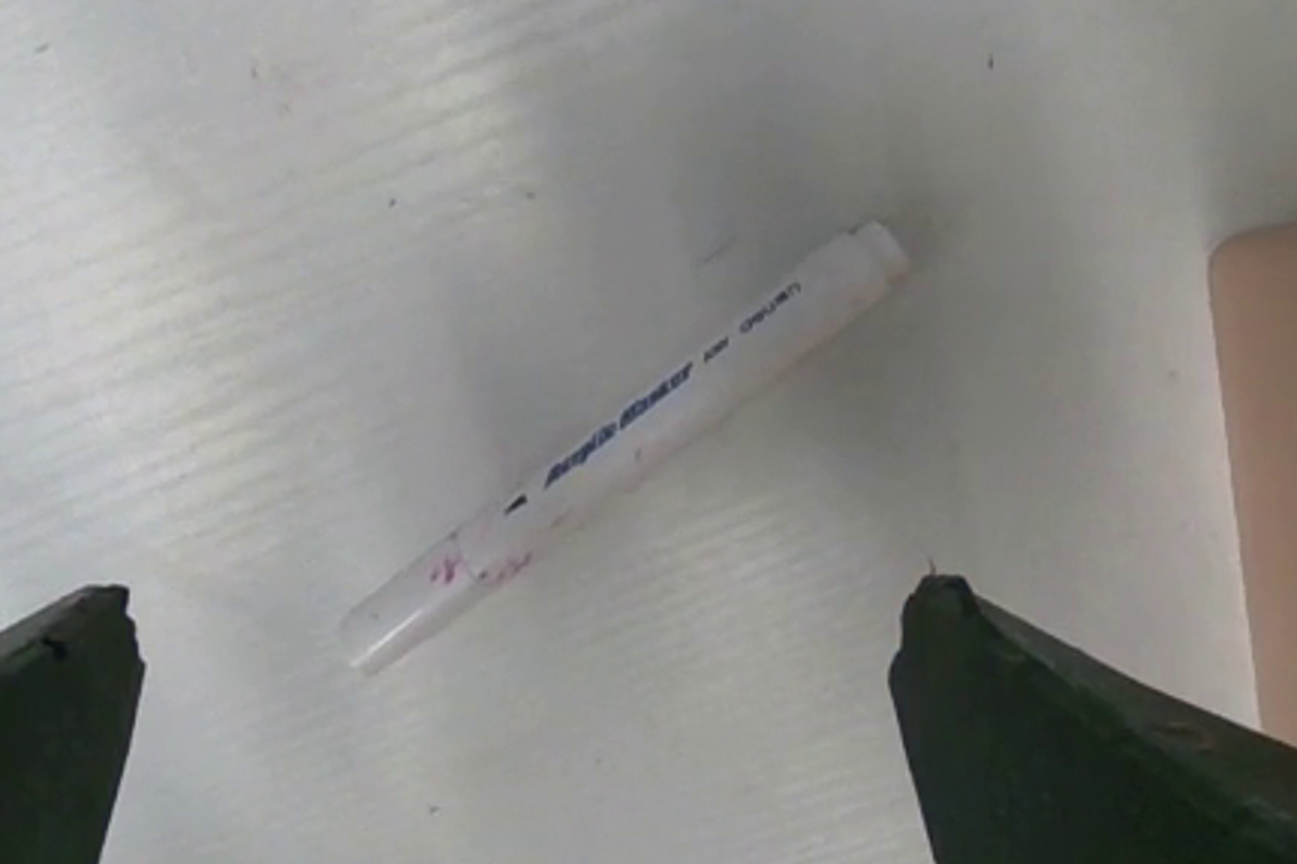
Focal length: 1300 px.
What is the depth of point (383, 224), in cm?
23.0
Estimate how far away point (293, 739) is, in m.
0.257
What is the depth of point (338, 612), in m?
0.249
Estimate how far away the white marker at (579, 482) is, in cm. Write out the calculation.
Physical size: about 12.4 cm
Opposite edges: (354, 657), (892, 241)
Size in the image = sqrt((892 - 354)^2 + (657 - 241)^2) = 680 px
Depth = focal length * physical size / size in the image = 1300 * 12.4 / 680 = 23.7 cm
